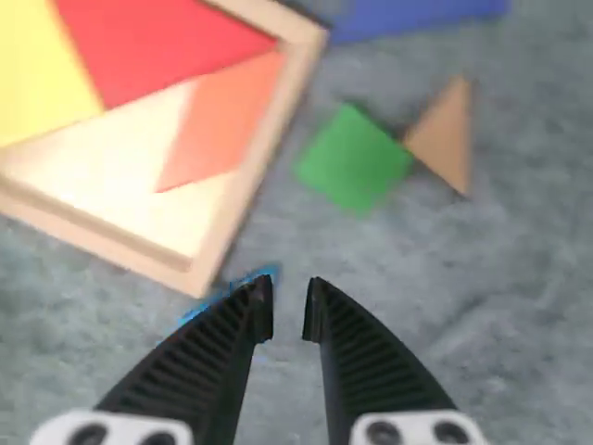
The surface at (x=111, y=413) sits 8 centimetres from the camera.
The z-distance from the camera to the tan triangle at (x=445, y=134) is 16 centimetres.
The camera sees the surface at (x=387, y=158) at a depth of 17 centimetres.
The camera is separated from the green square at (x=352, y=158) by 17 centimetres.
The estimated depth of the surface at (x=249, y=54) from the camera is 15 centimetres.
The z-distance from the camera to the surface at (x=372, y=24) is 15 centimetres.
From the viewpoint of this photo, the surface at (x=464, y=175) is 17 centimetres away.
